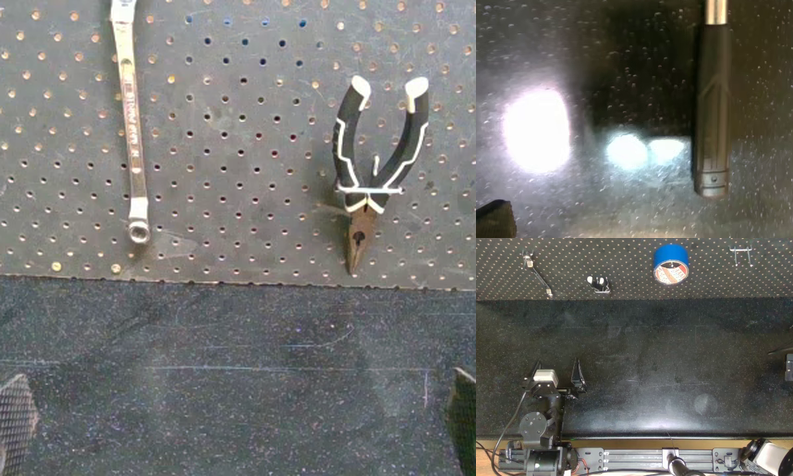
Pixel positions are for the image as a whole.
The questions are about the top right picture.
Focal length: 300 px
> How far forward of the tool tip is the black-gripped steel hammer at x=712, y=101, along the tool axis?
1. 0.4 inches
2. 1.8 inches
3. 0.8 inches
2
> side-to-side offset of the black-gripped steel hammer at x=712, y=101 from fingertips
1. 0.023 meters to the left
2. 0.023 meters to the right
2
